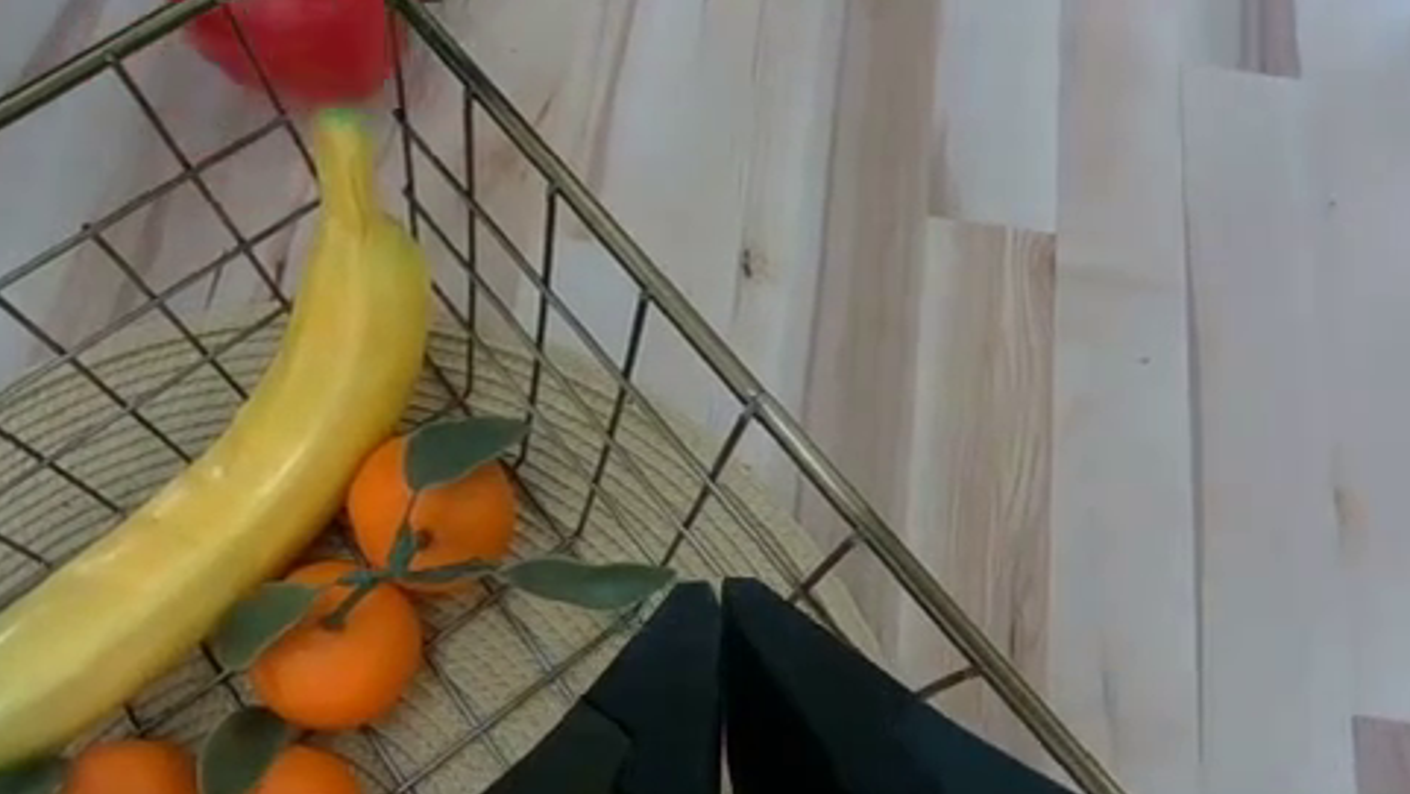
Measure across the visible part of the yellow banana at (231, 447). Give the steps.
Real span ≈ 16.0 cm
Edges: (5, 768), (392, 221)
Apparent span = √((392 - 5)² + (768 - 221)²) = 670 px
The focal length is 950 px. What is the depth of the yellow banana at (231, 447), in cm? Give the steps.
Distance = focal length × real span / apparent span = 950 × 16.0 / 670 = 22.7 cm
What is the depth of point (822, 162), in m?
0.33
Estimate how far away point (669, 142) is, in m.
0.33
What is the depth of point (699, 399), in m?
0.30
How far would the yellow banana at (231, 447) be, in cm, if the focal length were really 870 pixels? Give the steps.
Distance = focal length × real span / apparent span = 870 × 16.0 / 670 = 20.8 cm
